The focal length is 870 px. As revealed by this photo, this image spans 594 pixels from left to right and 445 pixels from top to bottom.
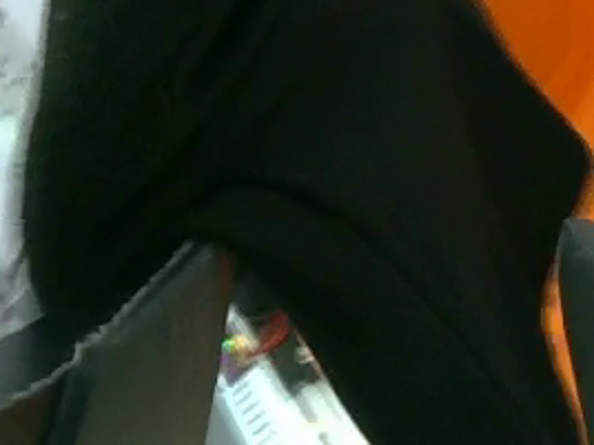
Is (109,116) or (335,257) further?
(335,257)

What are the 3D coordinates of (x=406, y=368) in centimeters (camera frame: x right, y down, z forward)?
(1.9, 2.4, 14.9)

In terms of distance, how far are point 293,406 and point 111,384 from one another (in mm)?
599

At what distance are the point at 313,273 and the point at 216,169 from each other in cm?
2.3

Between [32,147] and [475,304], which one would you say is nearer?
[32,147]

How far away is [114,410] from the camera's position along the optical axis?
9.6 centimetres

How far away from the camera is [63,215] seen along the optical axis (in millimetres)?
118

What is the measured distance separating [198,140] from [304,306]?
0.111 ft

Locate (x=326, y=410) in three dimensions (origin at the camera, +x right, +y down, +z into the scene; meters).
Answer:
(0.024, 0.138, 0.662)

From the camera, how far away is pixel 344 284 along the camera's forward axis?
5.49 inches

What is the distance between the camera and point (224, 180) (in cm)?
13.0

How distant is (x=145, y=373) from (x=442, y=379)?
2.42 inches

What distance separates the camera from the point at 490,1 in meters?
0.543

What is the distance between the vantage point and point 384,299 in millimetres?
142

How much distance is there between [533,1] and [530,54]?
1.49 inches

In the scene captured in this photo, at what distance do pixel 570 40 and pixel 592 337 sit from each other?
525mm

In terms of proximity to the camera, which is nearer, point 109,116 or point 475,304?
point 109,116

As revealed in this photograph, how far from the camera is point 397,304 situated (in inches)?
5.64

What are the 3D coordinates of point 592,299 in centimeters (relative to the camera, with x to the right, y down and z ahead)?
(4.3, 1.1, 12.4)

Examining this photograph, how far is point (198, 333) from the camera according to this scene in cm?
13.2

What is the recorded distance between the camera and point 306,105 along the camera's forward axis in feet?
0.438
